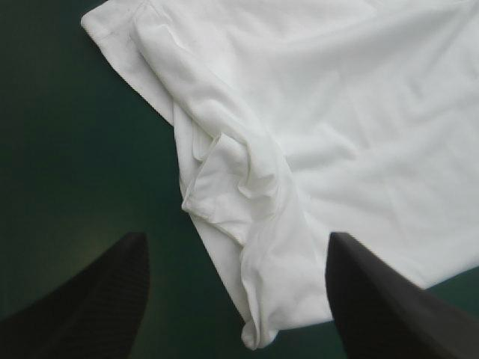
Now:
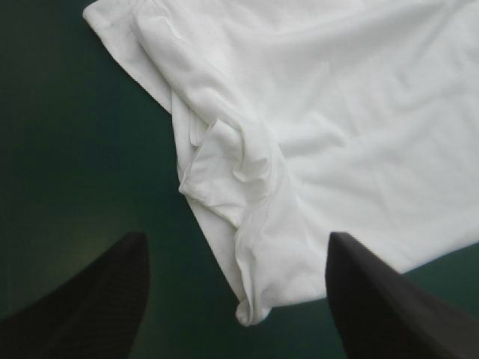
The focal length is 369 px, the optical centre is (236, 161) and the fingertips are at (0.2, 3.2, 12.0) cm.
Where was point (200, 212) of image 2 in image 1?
[203, 229]
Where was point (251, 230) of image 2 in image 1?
[257, 250]
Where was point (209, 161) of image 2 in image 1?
[213, 177]
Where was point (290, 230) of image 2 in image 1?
[299, 249]
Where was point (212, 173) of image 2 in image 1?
[217, 189]
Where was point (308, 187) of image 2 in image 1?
[317, 202]
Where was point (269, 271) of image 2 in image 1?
[277, 293]
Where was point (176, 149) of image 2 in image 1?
[178, 163]
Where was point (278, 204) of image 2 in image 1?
[286, 222]
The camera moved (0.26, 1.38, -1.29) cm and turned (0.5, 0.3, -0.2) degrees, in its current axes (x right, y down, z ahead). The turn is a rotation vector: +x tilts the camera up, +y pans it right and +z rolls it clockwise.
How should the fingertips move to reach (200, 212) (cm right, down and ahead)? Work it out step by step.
Same point in image 1: (203, 229)
Lens distortion: small
With the camera's turn undone = (203, 229) rotated by (-0.5, -0.3, 0.2) degrees = (201, 232)
Disparity in y = 232 - 212 = 20 px
Pixels from centre = 232 - 161 = 71 px
Depth = (focal length · move down - pixels from centre · move ahead) / disparity = (369 · 1.38 - 71 · (-1.29)) / 20 = (509.22 - (-91.59)) / 20 = 600.81 / 20 = 30.0 cm
Right of the camera = (x - centre x) · depth / focal length = (200 - 236) · 30.0 / 369 = -2.9 cm
Down from the camera = (y - centre y) · depth / focal length = (212 - 161) · 30.0 / 369 = 4.1 cm
From the fingertips = (right, down, depth) - fingertips = (-2.9, 4.1, 30.0) - (0.2, 3.2, 12.0) = (-3.1, 0.9, 18.0) cm
Between the fingers? no
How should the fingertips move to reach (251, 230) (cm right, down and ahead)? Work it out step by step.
Same point in image 1: (257, 250)
Lens distortion: small
With the camera's turn undone = (257, 250) rotated by (-0.5, -0.3, 0.2) degrees = (255, 253)
Disparity in y = 253 - 230 = 23 px
Pixels from centre = 253 - 161 = 92 px
Depth = (focal length · move down - pixels from centre · move ahead) / disparity = (369 · 1.38 - 92 · (-1.29)) / 23 = (509.22 - (-118.68)) / 23 = 627.9 / 23 = 27.3 cm
Right of the camera = (x - centre x) · depth / focal length = (251 - 236) · 27.3 / 369 = 1.1 cm
Down from the camera = (y - centre y) · depth / focal length = (230 - 161) · 27.3 / 369 = 5.1 cm
From the fingertips = (right, down, depth) - fingertips = (1.1, 5.1, 27.3) - (0.2, 3.2, 12.0) = (0.9, 1.9, 15.3) cm
Between the fingers? no
